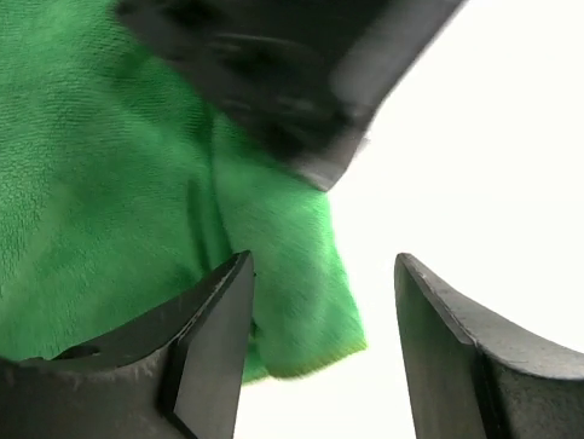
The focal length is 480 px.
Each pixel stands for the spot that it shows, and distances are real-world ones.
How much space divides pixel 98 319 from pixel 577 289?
32.7 centimetres

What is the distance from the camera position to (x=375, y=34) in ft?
0.268

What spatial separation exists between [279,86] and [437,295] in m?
0.057

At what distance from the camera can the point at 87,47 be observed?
0.157 m

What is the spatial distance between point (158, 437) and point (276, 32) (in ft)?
0.226

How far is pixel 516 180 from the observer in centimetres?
30.8

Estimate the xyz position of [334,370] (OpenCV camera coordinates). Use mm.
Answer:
(20, 71, 224)

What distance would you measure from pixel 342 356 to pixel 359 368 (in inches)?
2.96

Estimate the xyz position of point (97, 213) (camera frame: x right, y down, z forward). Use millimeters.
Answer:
(-62, -2, 158)

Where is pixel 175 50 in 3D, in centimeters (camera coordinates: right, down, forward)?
(-2.4, -3.5, 9.9)

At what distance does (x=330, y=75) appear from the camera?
0.083m

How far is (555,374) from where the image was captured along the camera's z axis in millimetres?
48

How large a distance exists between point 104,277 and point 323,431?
124 mm

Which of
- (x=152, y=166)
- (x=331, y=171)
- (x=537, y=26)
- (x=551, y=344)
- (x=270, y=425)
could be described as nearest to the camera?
(x=551, y=344)

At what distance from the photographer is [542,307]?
1.021 feet

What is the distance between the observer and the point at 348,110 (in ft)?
0.285

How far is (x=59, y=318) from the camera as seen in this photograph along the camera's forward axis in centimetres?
14.9

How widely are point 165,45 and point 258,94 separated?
27 mm

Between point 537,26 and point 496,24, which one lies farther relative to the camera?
point 537,26

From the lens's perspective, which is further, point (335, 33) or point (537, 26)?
point (537, 26)

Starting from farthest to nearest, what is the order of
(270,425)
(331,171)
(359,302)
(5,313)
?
(359,302) → (270,425) → (5,313) → (331,171)

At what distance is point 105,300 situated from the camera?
0.510 ft

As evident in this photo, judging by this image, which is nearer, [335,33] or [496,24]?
[335,33]
